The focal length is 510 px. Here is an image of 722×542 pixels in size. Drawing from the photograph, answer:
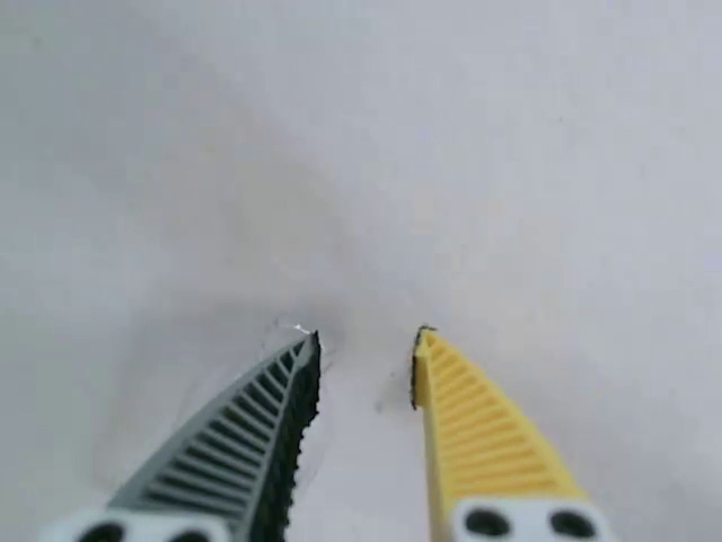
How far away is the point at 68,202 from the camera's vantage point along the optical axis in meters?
0.140

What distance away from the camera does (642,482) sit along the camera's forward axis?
16.8cm

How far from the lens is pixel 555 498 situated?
0.262 ft

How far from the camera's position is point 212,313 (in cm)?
15.0

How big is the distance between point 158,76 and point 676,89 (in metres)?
0.127

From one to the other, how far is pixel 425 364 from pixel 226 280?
64 mm

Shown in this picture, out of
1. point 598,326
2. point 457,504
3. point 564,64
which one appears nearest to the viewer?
point 457,504

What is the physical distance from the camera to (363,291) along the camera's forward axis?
0.146m

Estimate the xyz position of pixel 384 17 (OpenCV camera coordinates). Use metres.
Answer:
(0.005, -0.060, 0.121)

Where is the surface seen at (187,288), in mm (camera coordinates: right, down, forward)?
(-50, 4, 148)

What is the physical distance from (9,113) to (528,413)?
16.9 centimetres

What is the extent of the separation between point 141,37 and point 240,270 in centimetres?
6.3

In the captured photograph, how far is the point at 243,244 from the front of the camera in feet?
0.469

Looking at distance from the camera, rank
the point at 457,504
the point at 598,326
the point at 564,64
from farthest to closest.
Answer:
1. the point at 598,326
2. the point at 564,64
3. the point at 457,504

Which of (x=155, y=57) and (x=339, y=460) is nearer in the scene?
(x=155, y=57)

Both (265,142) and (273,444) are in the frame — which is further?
(265,142)

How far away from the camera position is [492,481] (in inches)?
3.36

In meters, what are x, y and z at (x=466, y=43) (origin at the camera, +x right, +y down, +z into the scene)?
(0.025, -0.055, 0.122)

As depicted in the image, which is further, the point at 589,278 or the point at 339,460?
the point at 339,460

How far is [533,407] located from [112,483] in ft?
0.467

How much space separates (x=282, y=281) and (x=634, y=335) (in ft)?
0.338

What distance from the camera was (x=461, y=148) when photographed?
0.430 ft

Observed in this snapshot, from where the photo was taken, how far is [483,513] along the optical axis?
0.078 metres
